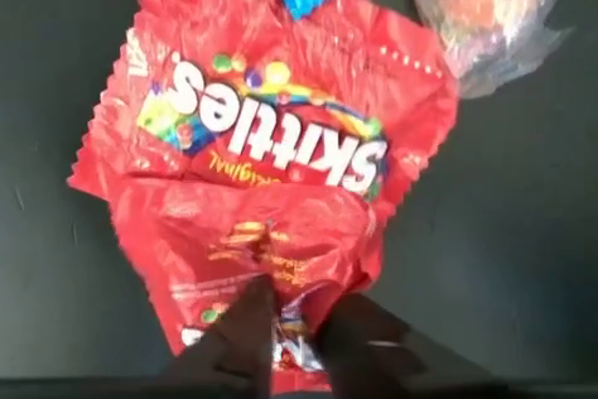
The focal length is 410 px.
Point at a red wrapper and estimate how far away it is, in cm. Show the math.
Position in the image: (274, 120)
Edges: (102, 94), (382, 229)
Apparent size = sqrt((382 - 102)^2 + (229 - 94)^2) = 311 px
Real size: about 7.3 cm
Depth = focal length * real size / apparent size = 410 * 7.3 / 311 = 9.6 cm
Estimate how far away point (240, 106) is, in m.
0.092
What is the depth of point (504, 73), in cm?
10.6
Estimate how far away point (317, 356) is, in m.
0.097
